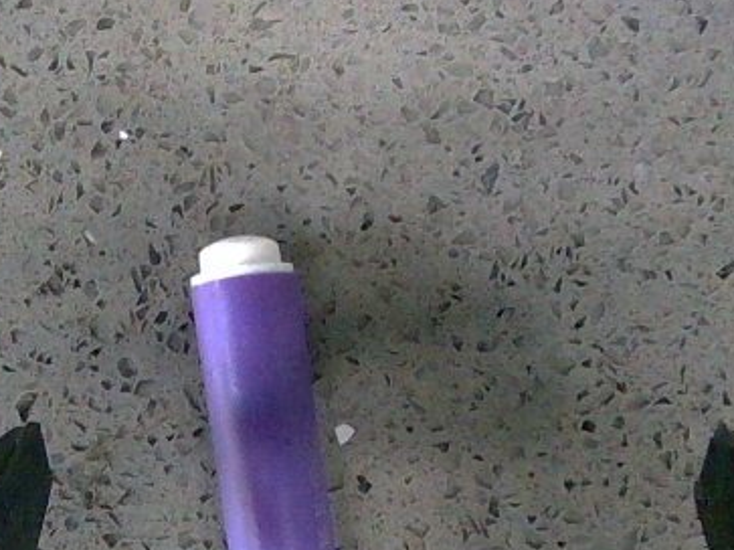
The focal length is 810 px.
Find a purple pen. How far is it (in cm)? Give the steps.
Location: (271, 544)
Endpoints: (220, 511), (328, 495)
Size in the image = √((328 - 220)² + (511 - 495)²) = 109 px
Actual size ≈ 1.6 cm
Distance = focal length · actual size / size in the image = 810 · 1.6 / 109 = 11.9 cm
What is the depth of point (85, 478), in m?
0.127
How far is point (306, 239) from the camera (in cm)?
13.1
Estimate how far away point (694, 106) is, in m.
0.132
